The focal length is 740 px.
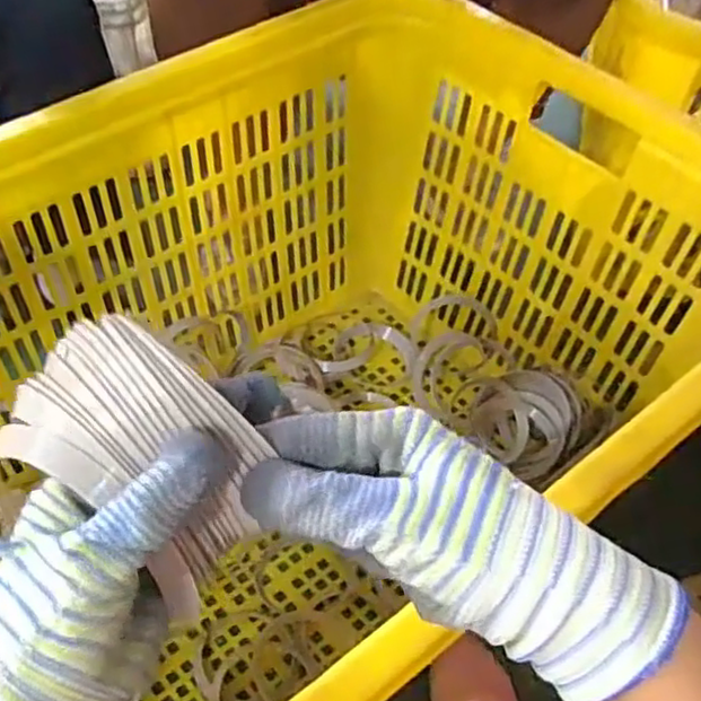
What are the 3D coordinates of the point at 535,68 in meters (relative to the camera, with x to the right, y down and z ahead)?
(0.185, -0.277, 0.843)

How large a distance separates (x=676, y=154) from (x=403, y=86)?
339 millimetres

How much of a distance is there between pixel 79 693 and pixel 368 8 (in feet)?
2.64

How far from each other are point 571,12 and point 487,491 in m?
0.87

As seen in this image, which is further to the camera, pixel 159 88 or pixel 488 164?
pixel 488 164

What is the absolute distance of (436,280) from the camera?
1098 mm

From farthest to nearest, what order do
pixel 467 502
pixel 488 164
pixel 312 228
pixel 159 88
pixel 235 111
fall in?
pixel 312 228 > pixel 488 164 > pixel 235 111 > pixel 159 88 > pixel 467 502

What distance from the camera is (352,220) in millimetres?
1088

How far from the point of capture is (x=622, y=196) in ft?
2.74

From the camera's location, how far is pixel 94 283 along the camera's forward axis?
2.742 feet

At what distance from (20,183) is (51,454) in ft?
1.73

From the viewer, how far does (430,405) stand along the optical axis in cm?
103.5

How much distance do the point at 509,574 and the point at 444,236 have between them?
842 millimetres

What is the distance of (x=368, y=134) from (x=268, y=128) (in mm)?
155

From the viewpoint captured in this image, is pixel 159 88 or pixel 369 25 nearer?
pixel 159 88

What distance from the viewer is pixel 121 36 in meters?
1.18

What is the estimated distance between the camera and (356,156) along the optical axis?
40.15 inches

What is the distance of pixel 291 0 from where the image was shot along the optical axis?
1.12m

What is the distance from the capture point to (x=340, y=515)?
24.7 cm

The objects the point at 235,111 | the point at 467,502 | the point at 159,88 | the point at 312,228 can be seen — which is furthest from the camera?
the point at 312,228

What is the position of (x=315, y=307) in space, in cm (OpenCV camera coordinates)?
(-5.8, -5.1, 113.2)

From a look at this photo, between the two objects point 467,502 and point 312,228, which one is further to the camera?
point 312,228

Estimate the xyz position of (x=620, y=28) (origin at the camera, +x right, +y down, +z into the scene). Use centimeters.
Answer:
(31.4, -36.5, 98.9)
